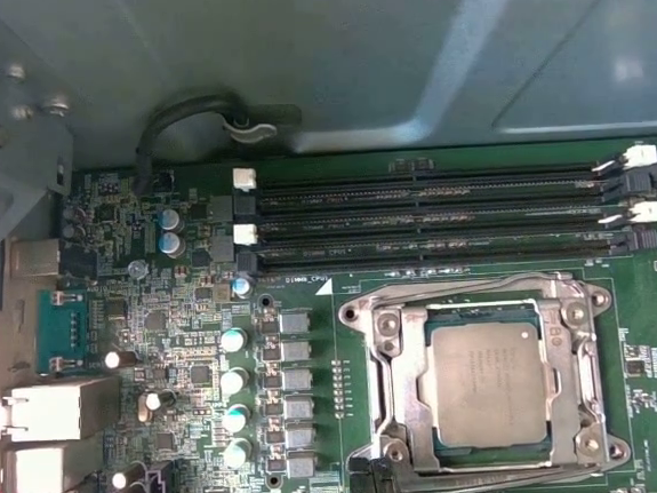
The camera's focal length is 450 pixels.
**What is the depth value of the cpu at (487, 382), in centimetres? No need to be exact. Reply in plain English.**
The cpu at (487, 382) appears at a camera distance of 16 cm.

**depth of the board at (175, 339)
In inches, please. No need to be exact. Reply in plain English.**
Measured from the camera, the board at (175, 339) is 7 in away.

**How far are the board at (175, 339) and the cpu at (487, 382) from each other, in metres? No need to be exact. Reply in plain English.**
The actual distance between the board at (175, 339) and the cpu at (487, 382) is close to 0.12 m.

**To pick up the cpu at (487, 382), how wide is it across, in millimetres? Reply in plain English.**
To grasp the cpu at (487, 382), the gripper must open about 44 mm.

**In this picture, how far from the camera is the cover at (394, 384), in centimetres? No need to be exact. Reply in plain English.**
In camera coordinates, the cover at (394, 384) has a depth of 16 cm.

